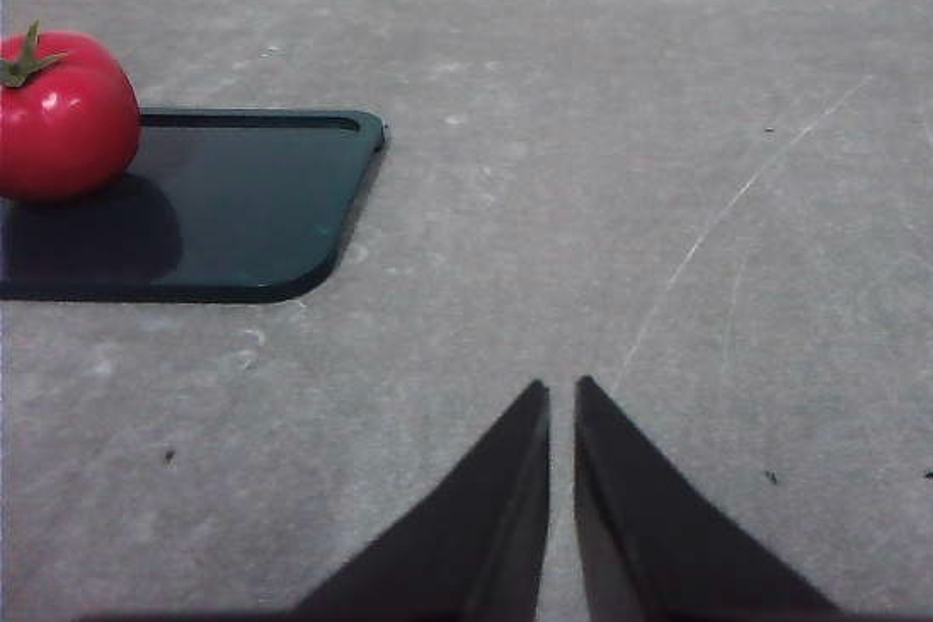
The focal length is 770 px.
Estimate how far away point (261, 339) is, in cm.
30.1
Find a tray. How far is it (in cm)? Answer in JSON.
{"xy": [232, 205], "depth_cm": 37.1}
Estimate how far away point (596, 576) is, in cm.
10.0
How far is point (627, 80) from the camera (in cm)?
51.7
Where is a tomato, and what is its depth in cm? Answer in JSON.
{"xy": [70, 113], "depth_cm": 34.0}
